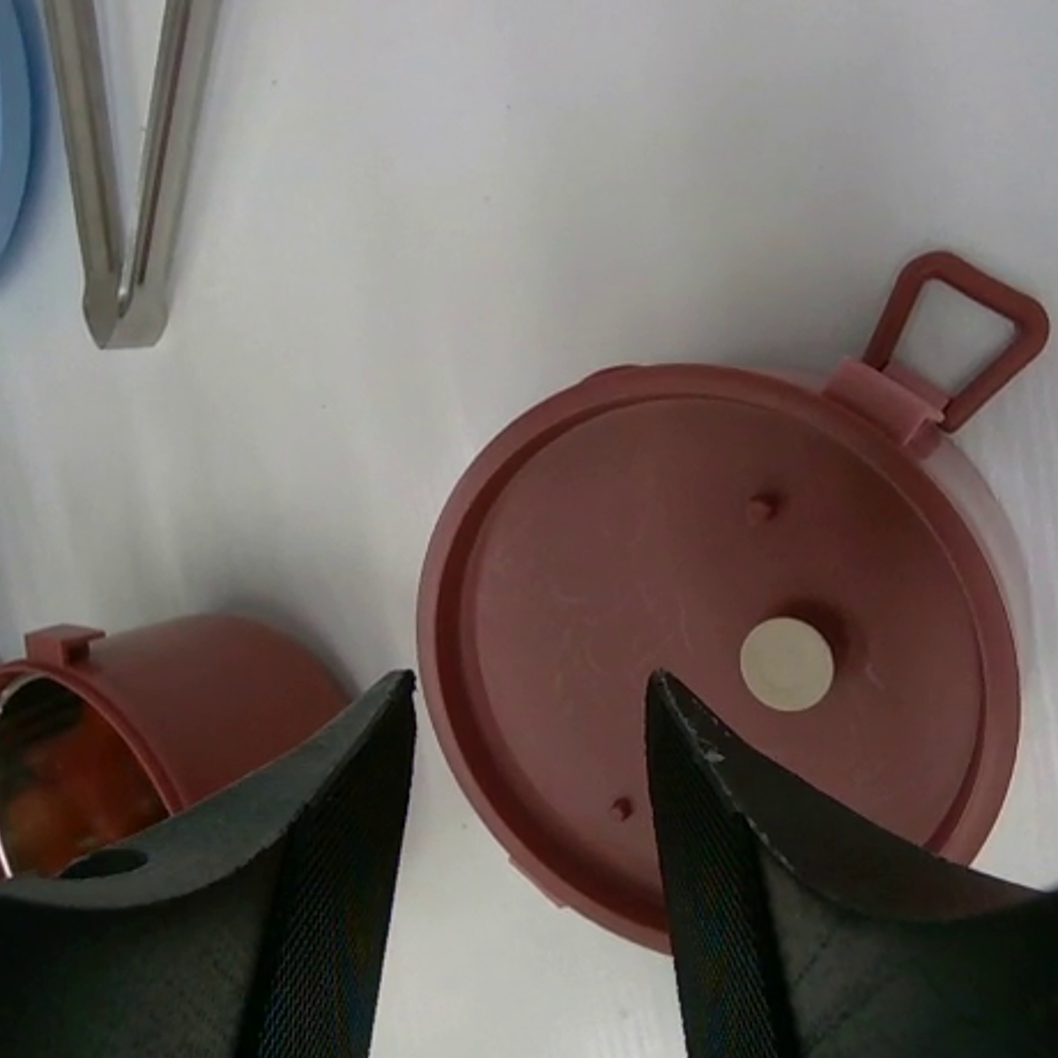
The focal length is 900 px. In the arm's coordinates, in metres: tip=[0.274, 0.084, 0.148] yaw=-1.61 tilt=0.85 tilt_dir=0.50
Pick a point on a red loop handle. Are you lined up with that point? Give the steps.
Red loop handle: at (964, 277)
Spot straight below the gripper: (688, 598)
Error right in the picture ≈ 0.050 m
Error up in the picture ≈ 0.078 m
Picture right, in the arm's axes = (cos(yaw), sin(yaw)) = (cos(-1.61), sin(-1.61)) = (-0.039, -0.999)
Picture up, in the arm's axes = (-sin(yaw), cos(yaw)) = (0.999, -0.039)
Move = error right × picture right + error up × picture up = 0.050 × (-0.039, -0.999) + 0.078 × (0.999, -0.039) = (0.076, -0.053) m
Target = tip + move = (0.274, 0.084) + (0.076, -0.053) = (0.350, 0.031) m
Length of the move = √(0.076² + (-0.053)²) = 0.093 m
Lined up (within 0.02 m)? 0.093 ≥ 0.02, so no
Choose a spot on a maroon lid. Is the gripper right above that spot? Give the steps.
Maroon lid: at (718, 527)
Spot straight below the gripper: (688, 598)
Error right in the picture ≈ 0.007 m
Error up in the picture ≈ 0.017 m
Picture right, in the arm's axes = (cos(yaw), sin(yaw)) = (cos(-1.61), sin(-1.61)) = (-0.039, -0.999)
Picture up, in the arm's axes = (-sin(yaw), cos(yaw)) = (0.999, -0.039)
Move = error right × picture right + error up × picture up = 0.007 × (-0.039, -0.999) + 0.017 × (0.999, -0.039) = (0.017, -0.008) m
Target = tip + move = (0.274, 0.084) + (0.017, -0.008) = (0.291, 0.076) m
Length of the move = √(0.017² + (-0.008)²) = 0.019 m
Lined up (within 0.02 m)? 0.019 < 0.02, so yes
